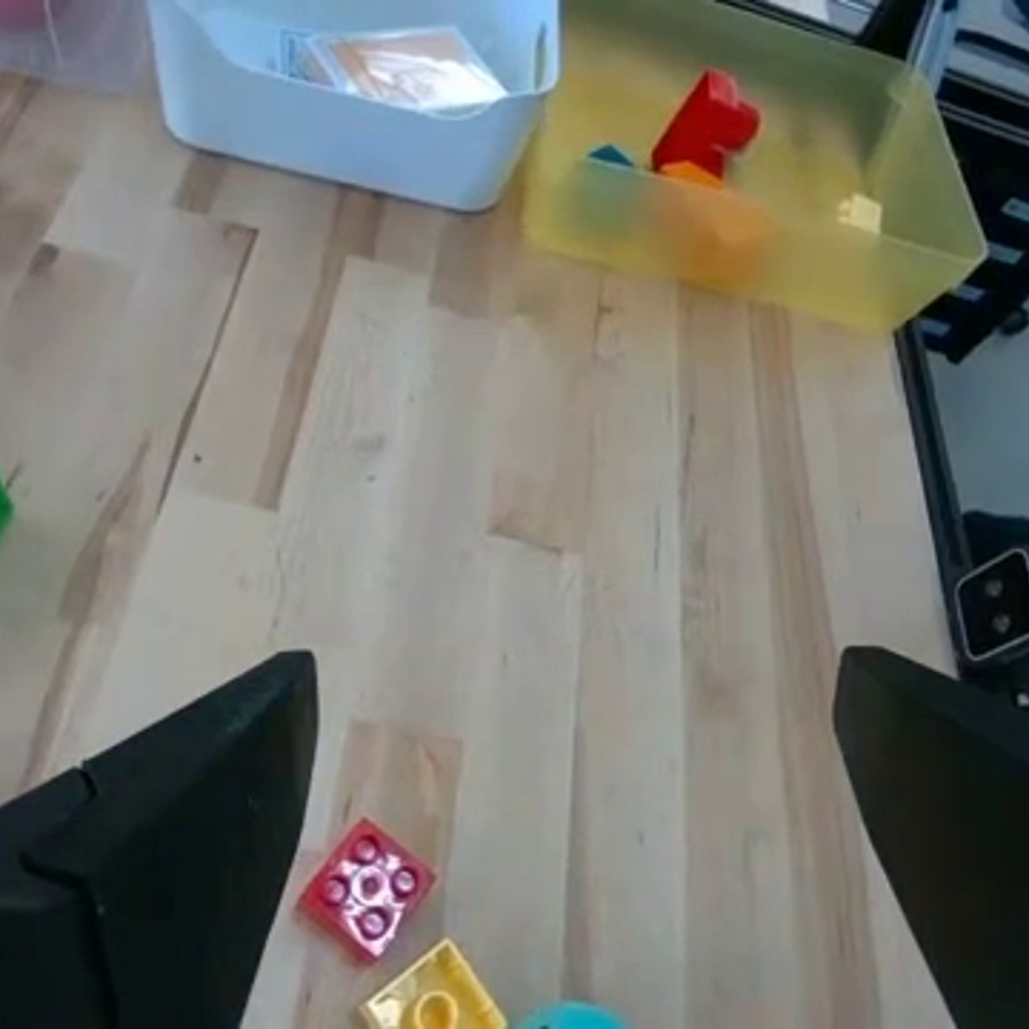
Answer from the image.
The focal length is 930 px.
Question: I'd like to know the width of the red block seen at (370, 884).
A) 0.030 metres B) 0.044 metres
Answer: A

